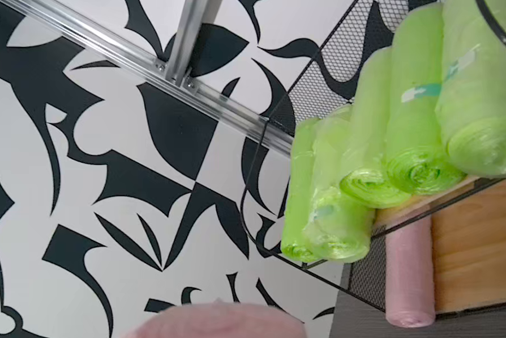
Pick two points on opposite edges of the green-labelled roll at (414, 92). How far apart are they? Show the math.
Physical size: about 13.6 cm
Edge pixels: (404, 19), (428, 194)
Size in pixels = sqrt((428 - 404)^2 + (194 - 19)^2) = 177 px
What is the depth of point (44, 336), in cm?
55.0
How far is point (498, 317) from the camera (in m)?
0.370
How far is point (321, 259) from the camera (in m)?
0.367
